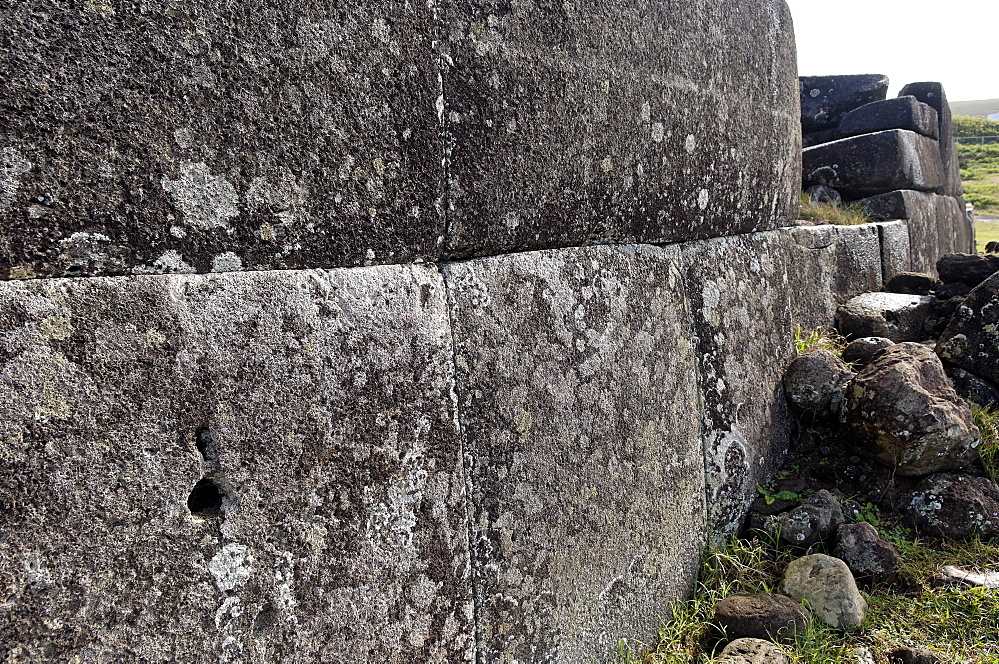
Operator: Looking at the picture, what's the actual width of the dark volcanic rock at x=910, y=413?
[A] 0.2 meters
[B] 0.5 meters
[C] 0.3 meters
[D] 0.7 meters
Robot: B
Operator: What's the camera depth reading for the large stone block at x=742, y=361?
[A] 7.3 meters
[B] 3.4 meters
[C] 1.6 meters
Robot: B
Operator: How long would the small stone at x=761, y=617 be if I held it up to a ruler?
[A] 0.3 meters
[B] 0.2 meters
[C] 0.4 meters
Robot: A
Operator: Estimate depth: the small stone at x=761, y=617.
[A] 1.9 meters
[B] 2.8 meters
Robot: B
